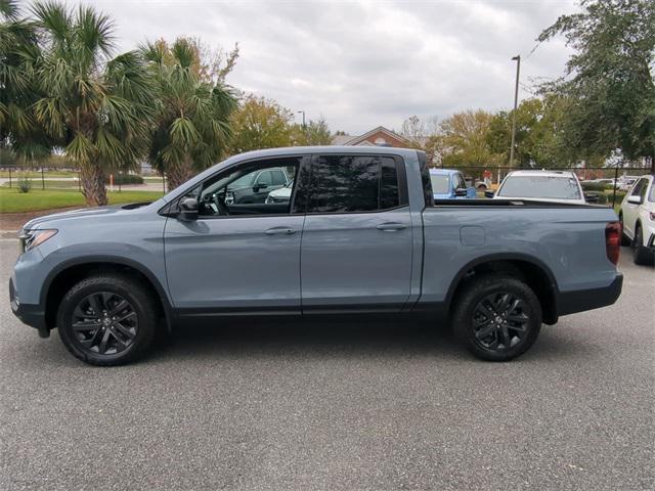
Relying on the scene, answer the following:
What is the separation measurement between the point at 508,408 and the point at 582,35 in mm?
12605

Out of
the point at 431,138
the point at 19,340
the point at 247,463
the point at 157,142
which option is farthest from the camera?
the point at 431,138

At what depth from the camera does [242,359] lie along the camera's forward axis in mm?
4297

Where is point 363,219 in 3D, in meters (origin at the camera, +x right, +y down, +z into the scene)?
(0.30, -0.22, 4.04)

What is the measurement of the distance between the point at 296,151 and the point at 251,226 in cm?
77

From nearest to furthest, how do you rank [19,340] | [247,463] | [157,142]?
[247,463], [19,340], [157,142]

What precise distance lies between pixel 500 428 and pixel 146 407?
2438mm

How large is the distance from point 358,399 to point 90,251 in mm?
2444

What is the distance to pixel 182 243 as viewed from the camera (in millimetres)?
3969

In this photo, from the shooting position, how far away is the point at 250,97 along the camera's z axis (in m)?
27.2

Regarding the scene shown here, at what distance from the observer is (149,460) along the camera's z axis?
2.81m

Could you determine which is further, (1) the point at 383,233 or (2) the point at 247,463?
(1) the point at 383,233

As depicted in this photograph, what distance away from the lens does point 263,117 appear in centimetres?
2467

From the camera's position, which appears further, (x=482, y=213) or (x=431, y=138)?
(x=431, y=138)

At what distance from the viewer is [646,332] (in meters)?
5.09

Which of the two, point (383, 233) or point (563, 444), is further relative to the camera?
point (383, 233)

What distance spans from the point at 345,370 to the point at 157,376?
60.8 inches

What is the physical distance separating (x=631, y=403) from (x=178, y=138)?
11874 mm

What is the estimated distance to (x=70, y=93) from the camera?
10.6m

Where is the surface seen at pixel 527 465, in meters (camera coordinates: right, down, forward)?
(1.15, 1.27, 2.77)

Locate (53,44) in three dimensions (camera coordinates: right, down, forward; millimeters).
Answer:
(-6270, -4606, 11031)

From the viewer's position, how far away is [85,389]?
370 centimetres

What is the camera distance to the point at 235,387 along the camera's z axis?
375 centimetres
